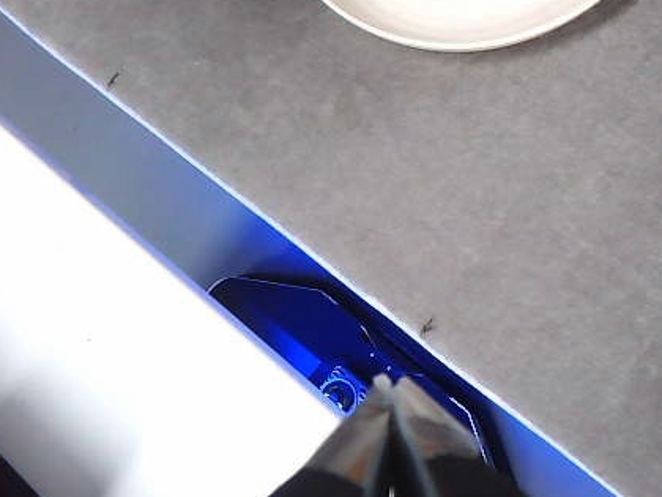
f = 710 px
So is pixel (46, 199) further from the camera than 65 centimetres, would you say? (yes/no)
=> No
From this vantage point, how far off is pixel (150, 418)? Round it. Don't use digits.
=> Thirty-six centimetres
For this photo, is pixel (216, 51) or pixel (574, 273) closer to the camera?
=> Pixel (574, 273)
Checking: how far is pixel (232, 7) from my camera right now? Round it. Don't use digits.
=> Thirty-nine centimetres
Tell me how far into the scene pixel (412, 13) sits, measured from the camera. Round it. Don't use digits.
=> Thirty-six centimetres
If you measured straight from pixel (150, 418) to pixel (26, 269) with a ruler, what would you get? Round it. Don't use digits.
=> Eleven centimetres
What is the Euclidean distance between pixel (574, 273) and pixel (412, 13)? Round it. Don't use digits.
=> Fifteen centimetres
